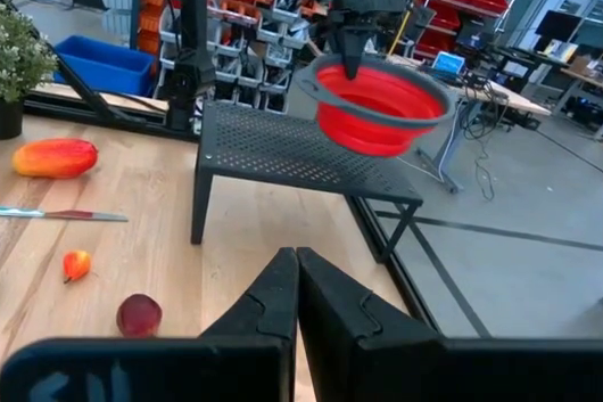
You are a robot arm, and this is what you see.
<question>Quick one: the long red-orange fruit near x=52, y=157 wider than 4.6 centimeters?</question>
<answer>yes</answer>
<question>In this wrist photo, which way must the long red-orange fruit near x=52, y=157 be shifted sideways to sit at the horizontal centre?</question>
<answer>right</answer>
